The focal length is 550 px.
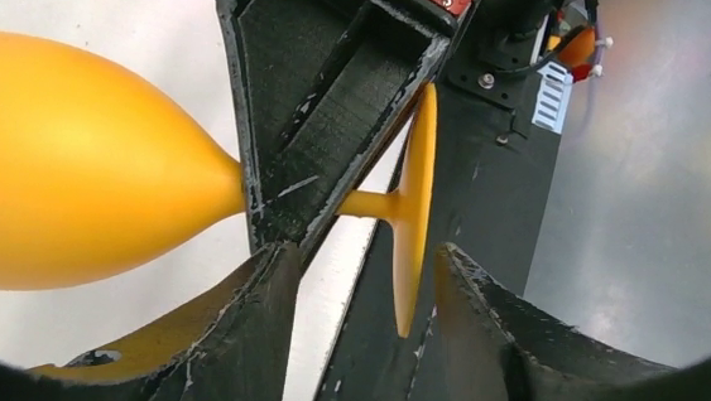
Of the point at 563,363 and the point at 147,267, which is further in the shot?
the point at 147,267

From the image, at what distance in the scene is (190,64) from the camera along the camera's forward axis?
0.44 metres

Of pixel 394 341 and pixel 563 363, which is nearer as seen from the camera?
pixel 563 363

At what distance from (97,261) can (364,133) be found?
8.5 centimetres

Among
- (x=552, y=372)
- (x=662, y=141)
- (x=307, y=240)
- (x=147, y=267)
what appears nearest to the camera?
(x=552, y=372)

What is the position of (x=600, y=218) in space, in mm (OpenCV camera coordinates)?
(216, 16, 475)

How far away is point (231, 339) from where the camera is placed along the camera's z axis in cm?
8.5

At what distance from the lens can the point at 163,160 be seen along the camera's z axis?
0.15 metres

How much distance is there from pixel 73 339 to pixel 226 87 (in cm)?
21.3

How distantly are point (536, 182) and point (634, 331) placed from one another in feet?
0.48

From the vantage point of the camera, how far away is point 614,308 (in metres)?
0.45

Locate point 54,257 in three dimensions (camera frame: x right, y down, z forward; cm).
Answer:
(-8.2, 1.6, 15.2)

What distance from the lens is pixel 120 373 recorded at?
0.06 m

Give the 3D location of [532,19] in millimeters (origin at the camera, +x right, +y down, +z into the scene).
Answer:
(156, -160, 475)

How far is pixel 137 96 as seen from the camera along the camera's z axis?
0.520 feet

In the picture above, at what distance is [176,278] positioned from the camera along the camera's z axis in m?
0.39

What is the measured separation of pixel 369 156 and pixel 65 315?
0.30m

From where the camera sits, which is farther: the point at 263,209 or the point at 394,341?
the point at 394,341

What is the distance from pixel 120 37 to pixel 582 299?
43.0 centimetres

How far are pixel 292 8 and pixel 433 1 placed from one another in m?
0.04

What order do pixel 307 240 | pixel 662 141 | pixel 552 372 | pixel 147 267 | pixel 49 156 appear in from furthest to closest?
1. pixel 662 141
2. pixel 147 267
3. pixel 307 240
4. pixel 49 156
5. pixel 552 372

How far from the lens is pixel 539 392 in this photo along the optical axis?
0.194ft

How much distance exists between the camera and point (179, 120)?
16.5 cm
